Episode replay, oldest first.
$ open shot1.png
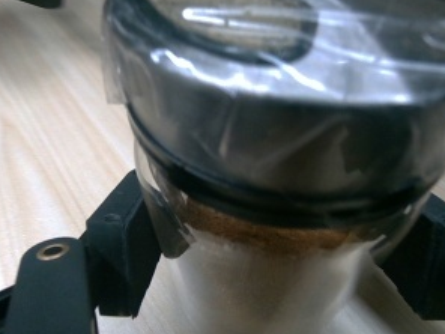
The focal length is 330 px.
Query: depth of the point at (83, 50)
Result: roughly 30.8 cm
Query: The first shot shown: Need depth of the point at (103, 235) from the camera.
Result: roughly 7.0 cm
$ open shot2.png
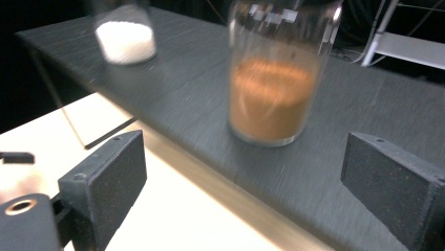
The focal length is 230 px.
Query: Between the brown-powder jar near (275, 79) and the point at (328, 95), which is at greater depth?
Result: the point at (328, 95)
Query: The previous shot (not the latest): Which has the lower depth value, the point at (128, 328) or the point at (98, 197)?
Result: the point at (128, 328)
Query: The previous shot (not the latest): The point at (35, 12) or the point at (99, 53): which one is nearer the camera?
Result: the point at (99, 53)
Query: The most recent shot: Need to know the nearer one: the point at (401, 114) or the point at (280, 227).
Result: the point at (401, 114)
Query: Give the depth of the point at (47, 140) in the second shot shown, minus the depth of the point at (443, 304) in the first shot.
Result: 40.6 cm
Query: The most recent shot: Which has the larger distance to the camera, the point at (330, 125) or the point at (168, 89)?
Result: the point at (168, 89)
